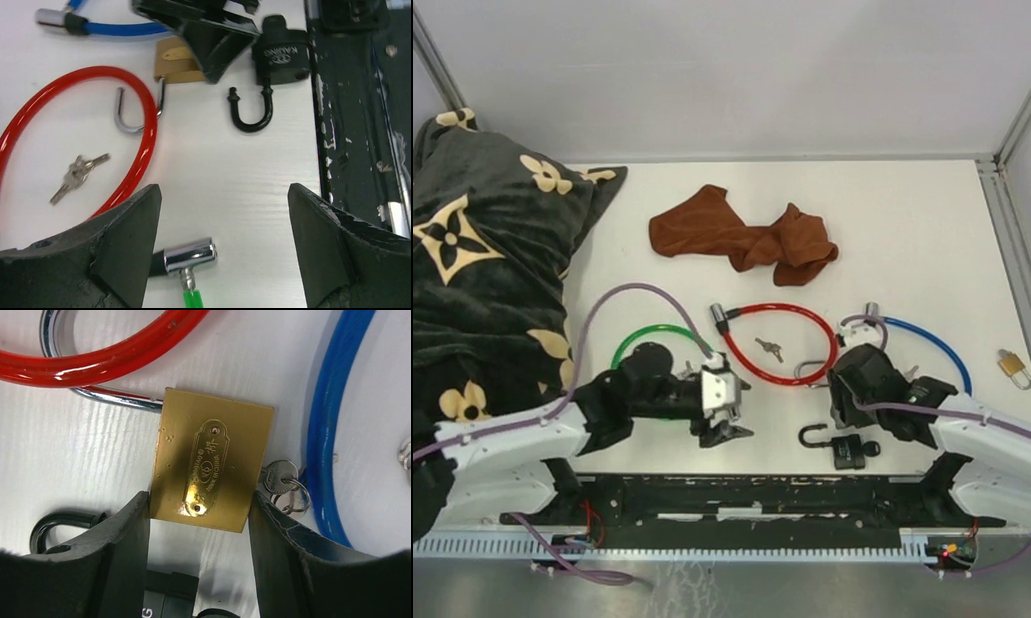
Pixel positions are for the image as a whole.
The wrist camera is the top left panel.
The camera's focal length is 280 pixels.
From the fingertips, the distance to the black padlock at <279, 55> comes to 17 cm.
